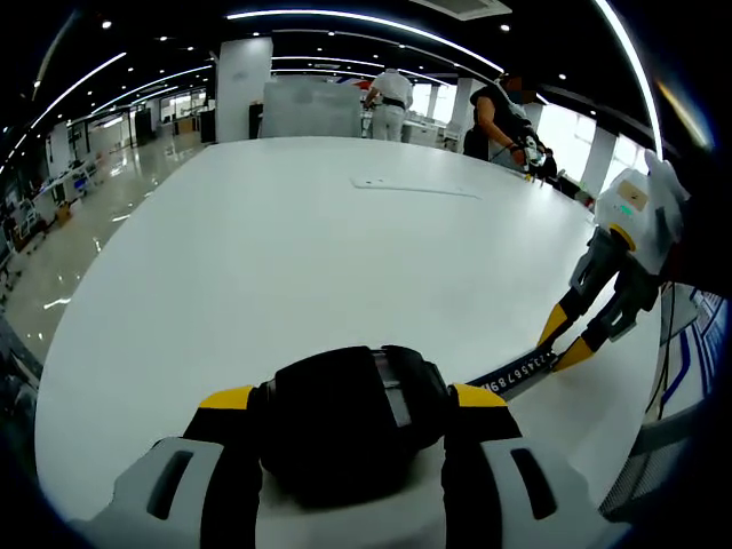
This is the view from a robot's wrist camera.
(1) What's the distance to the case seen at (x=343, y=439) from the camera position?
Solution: 6.5 centimetres.
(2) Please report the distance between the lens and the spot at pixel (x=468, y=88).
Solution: 405.4 centimetres.
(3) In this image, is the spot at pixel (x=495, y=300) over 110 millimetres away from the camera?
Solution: Yes.
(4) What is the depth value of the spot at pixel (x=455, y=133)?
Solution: 439.9 centimetres.
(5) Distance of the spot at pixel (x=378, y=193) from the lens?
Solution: 43.7 centimetres.
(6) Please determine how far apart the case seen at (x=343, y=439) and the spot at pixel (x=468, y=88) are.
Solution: 664.8 centimetres.
